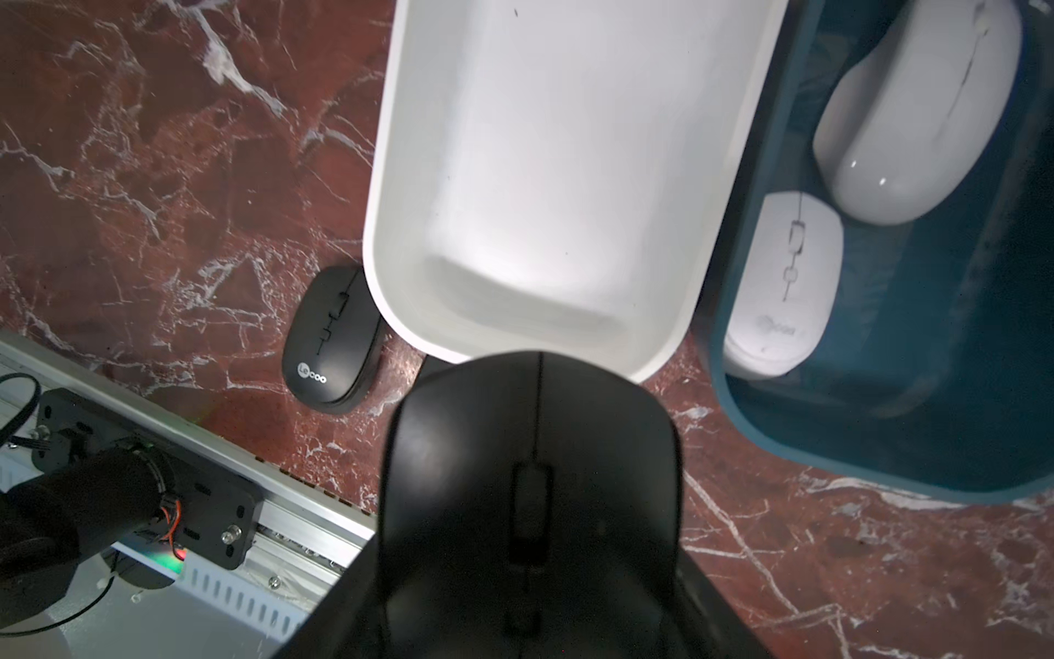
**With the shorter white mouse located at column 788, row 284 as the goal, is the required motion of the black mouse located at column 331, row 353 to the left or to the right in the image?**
Right

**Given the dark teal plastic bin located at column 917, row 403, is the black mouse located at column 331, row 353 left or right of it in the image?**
Left

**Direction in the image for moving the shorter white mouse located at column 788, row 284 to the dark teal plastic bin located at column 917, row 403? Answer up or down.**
Down

